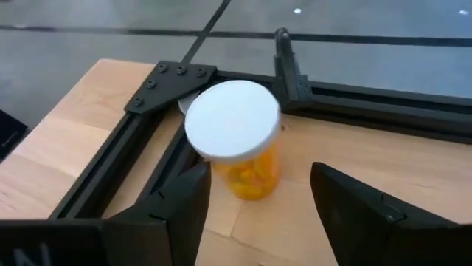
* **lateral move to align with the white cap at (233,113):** left by 1.2 centimetres
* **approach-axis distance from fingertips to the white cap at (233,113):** 1.5 centimetres
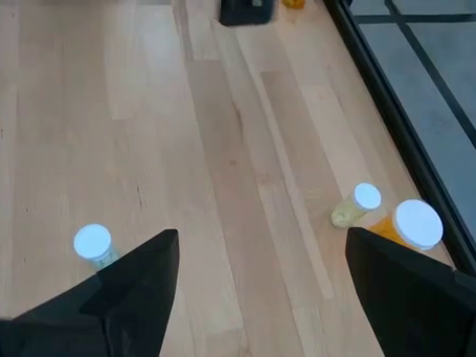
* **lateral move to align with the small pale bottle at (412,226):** right by 14.7 centimetres
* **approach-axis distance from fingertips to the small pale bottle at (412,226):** 17.5 centimetres
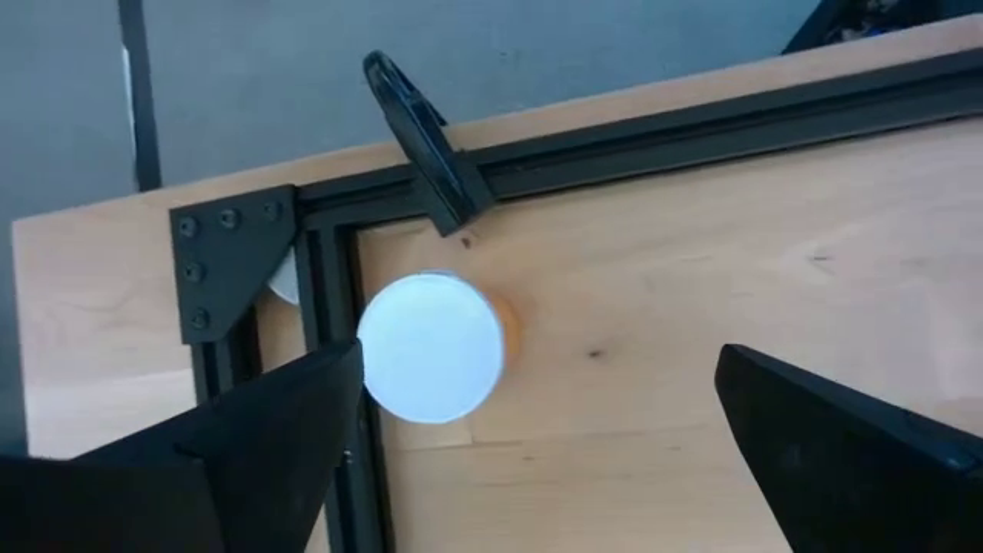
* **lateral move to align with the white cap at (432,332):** left by 2.9 centimetres
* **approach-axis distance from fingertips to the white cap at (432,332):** 3.9 centimetres
